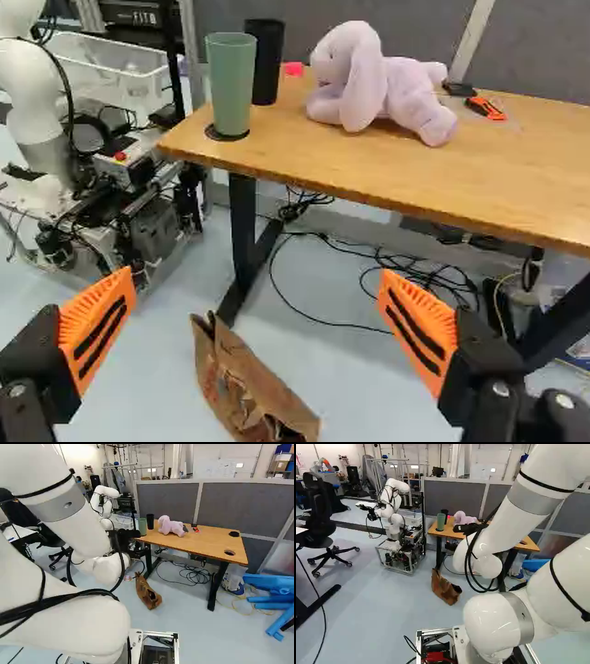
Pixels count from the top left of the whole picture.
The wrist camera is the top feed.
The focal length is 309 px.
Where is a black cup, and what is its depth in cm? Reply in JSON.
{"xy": [266, 60], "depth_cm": 64.8}
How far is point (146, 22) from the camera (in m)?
3.121
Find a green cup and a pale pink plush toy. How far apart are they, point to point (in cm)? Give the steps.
Green cup: at (229, 78), depth ~ 52.8 cm
Pale pink plush toy: at (382, 85), depth ~ 56.0 cm
Difference in the image plane ~ 27.4 cm
Depth difference = 56.0 - 52.8 = 3.2 cm
Distance = sqrt(difference in the image plane**2 + depth difference**2) = sqrt(27.4**2 + 3.2**2) = 27.6 cm
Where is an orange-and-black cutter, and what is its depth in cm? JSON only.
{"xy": [486, 110], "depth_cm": 69.8}
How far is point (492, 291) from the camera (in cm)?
112.9
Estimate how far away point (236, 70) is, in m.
0.519
